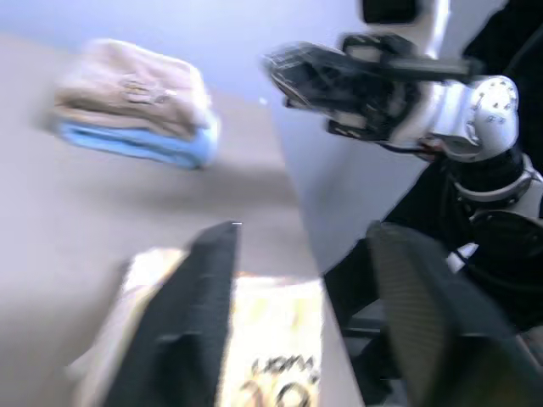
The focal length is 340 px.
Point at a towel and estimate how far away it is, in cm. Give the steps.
Location: (121, 85)
Edges: (65, 76), (209, 99)
Apparent size = sqrt((209 - 65)**2 + (99 - 76)**2) = 146 px
Real size ~ 15.4 cm
Distance = focal length * real size / apparent size = 340 * 15.4 / 146 = 35.9 cm
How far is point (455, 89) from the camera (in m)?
0.247
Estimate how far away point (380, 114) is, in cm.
20.7
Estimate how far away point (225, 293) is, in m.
0.080
